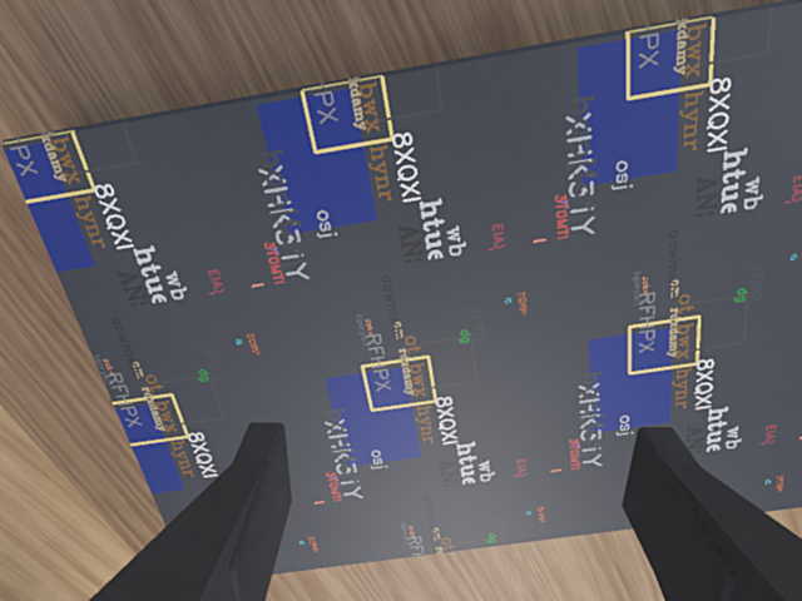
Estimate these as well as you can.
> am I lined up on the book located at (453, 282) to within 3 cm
Yes.
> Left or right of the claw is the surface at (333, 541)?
left
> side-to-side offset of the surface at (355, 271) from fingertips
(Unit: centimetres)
2.3 to the left
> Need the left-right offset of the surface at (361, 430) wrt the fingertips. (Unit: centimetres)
2.3 to the left
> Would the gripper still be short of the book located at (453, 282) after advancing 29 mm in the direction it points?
Yes.
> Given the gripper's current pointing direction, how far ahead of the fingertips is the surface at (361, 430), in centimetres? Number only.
5.0
